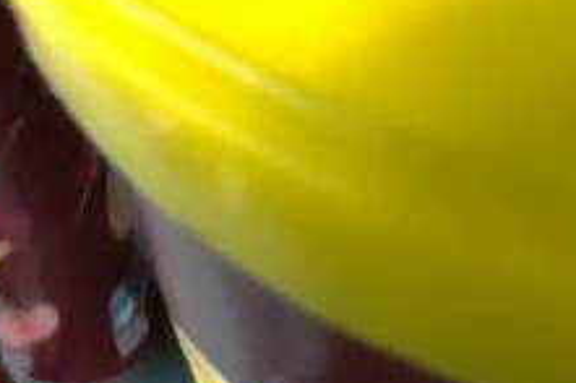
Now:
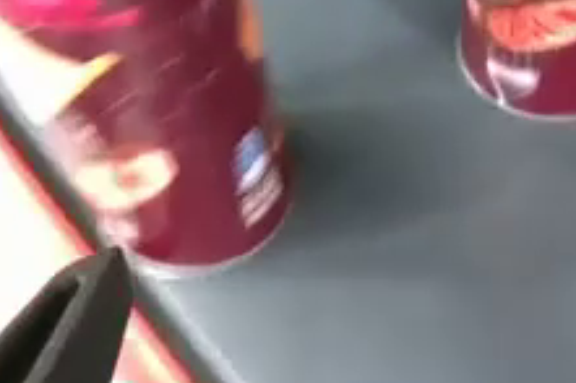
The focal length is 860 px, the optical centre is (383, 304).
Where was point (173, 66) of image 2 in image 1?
[56, 247]
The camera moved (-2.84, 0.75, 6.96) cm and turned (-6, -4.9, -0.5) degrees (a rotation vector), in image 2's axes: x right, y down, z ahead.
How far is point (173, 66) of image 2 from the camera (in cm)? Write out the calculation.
Same point in image 1: (56, 247)
Lens distortion: small
Corrected for the turn = (56, 247) rotated by (6, 4.9, 0.5) degrees = (135, 156)
Parallax in y = 156 - 66 = 90 px
Pixels from centre = 156 - 304 = -148 px
Depth = (focal length × move down - pixels from centre × move ahead) / parallax = (860 × 0.75 - (-148) × 6.96) / 90 = (645 - (-1030.08)) / 90 = 1675.08 / 90 = 18.6 cm
